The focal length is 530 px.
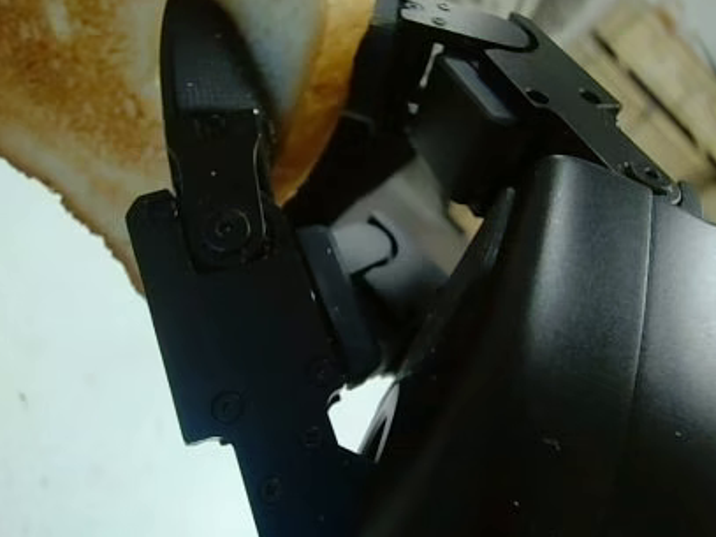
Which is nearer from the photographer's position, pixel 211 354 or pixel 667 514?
pixel 667 514

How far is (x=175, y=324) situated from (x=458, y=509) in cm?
4.4

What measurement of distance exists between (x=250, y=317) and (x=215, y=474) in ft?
1.174

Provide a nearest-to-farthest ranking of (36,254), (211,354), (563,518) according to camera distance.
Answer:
(563,518), (211,354), (36,254)

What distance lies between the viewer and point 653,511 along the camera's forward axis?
0.052m

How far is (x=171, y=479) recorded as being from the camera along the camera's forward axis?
36.3 cm

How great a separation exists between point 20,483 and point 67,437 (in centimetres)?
3.7

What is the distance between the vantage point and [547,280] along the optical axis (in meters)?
0.063

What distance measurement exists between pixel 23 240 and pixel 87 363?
10.7 centimetres

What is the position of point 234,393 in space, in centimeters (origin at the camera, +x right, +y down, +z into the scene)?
(-1.6, 1.7, 7.1)

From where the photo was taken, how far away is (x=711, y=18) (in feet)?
8.975

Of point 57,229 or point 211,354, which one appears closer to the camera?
point 211,354

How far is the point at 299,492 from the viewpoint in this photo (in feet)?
0.220

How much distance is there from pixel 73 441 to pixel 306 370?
327 mm

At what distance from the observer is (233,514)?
0.379m

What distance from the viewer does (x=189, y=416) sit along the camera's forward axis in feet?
0.232

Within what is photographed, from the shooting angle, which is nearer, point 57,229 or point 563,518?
point 563,518

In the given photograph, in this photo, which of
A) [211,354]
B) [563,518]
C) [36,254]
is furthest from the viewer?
[36,254]

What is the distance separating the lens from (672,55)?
2.751 metres

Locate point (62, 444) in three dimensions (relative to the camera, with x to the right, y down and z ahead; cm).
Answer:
(-18.2, 10.9, 32.9)

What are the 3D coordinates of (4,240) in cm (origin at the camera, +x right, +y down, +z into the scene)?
(-25.1, -2.0, 38.4)

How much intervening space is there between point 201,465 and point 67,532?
0.322 feet

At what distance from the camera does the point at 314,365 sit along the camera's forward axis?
0.072 m
